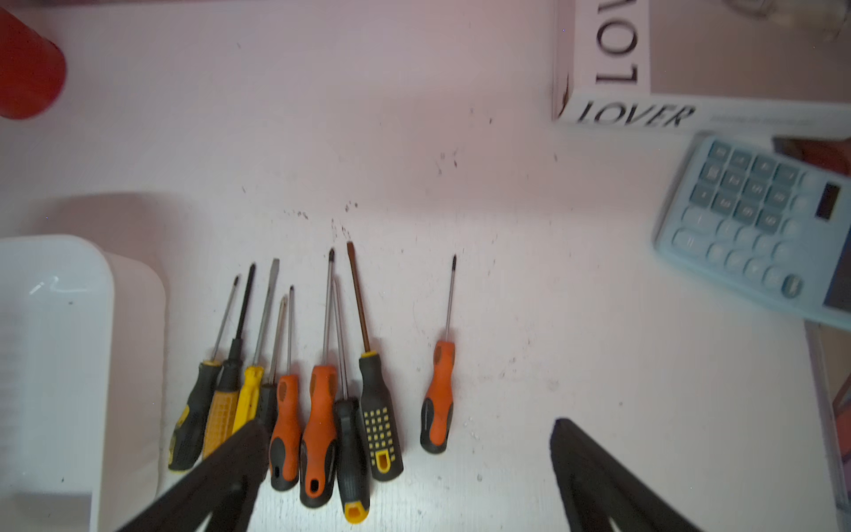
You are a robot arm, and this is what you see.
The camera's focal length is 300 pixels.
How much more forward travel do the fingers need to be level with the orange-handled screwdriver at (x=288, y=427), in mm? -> 100 millimetres
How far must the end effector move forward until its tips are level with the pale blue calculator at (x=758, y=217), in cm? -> 18.3 centimetres
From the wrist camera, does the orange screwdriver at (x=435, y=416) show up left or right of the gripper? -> right
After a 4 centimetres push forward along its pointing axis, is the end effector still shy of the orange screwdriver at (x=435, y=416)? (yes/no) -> yes
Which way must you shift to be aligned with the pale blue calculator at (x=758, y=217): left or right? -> right
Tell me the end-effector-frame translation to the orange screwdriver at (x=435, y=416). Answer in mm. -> right: 16 millimetres, down: 121 millimetres, forward: 102 millimetres
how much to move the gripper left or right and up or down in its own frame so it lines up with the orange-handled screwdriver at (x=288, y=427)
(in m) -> left: 0.105 metres, down: 0.132 metres
